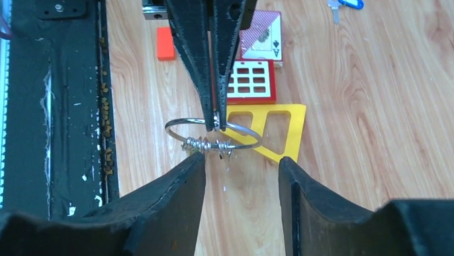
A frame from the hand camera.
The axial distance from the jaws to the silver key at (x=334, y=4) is 38.9 cm.
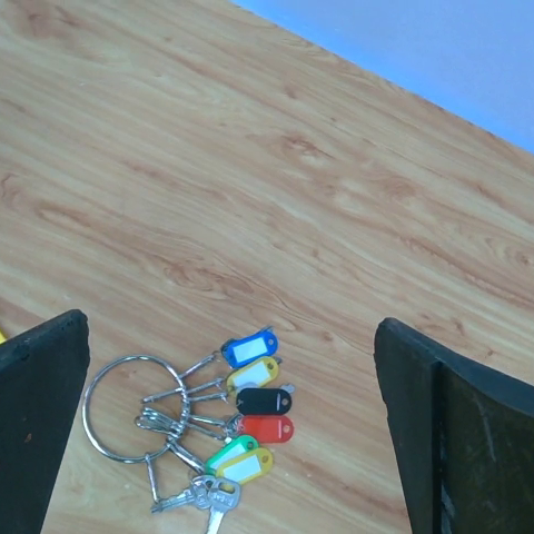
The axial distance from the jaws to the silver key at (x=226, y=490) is 2.2 cm.
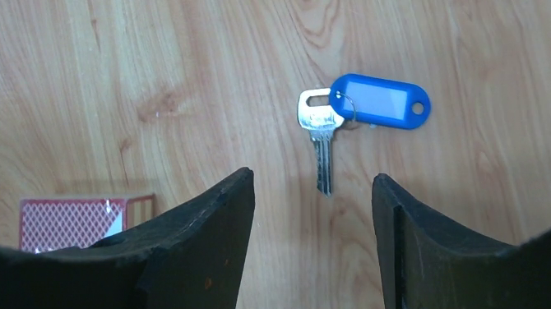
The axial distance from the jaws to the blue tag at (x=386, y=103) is 3.8 cm.
